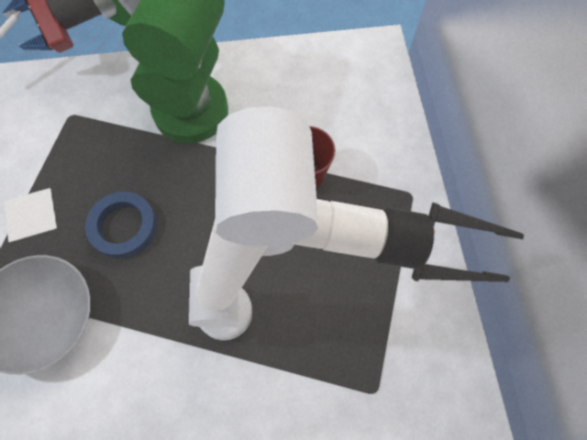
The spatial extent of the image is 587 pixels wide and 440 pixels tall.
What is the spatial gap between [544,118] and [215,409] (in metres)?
0.615

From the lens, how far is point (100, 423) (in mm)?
693

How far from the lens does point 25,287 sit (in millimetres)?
751

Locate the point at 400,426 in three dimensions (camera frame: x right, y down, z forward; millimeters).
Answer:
(159, 309, 694)

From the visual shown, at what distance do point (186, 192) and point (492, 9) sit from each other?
22.48 inches

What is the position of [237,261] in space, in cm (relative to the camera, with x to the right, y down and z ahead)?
(-4.9, 3.6, 40.1)

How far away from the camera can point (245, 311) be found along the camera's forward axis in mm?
718

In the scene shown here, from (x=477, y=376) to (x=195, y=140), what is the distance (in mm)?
621

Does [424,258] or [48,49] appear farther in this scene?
[48,49]

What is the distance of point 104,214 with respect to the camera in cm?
80.1

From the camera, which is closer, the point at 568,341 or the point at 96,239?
the point at 568,341

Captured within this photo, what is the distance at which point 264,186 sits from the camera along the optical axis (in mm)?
276

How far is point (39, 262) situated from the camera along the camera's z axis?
73.9 centimetres

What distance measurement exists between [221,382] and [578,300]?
50.6cm

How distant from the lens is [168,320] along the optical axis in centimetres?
74.7

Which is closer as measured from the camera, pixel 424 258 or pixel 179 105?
pixel 424 258

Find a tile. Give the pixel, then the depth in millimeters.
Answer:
(29, 214), 810 millimeters

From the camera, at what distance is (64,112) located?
0.893m

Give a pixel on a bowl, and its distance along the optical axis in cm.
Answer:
(39, 313), 74.6 cm
